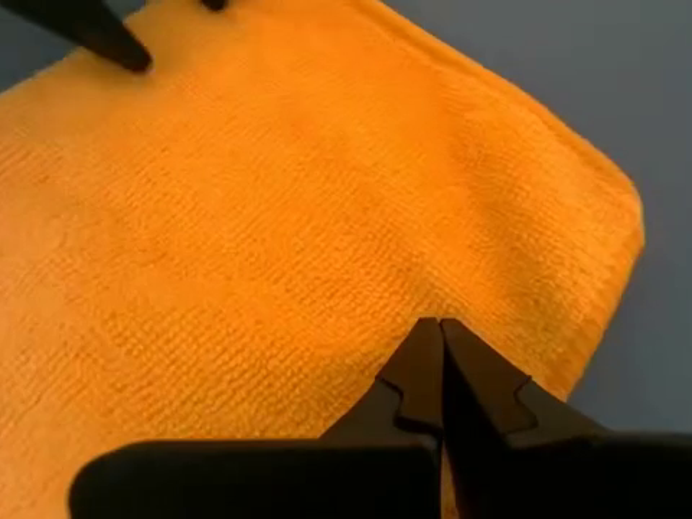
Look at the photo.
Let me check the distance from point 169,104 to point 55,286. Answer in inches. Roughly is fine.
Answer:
2 inches
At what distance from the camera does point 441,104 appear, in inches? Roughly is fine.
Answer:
5 inches
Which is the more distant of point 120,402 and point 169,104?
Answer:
point 169,104
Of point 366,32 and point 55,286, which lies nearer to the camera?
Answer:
point 55,286
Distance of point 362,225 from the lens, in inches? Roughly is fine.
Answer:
5 inches
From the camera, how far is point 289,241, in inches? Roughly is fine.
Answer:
5 inches
